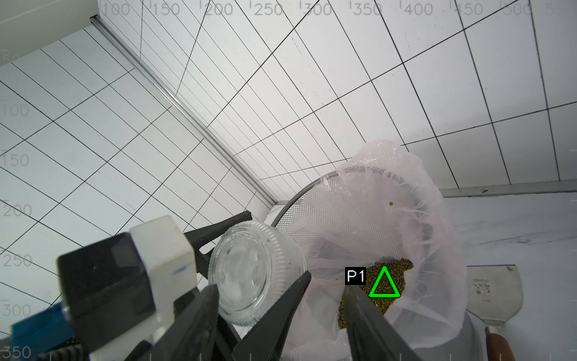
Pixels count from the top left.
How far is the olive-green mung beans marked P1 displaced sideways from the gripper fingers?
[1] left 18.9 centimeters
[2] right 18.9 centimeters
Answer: [2]
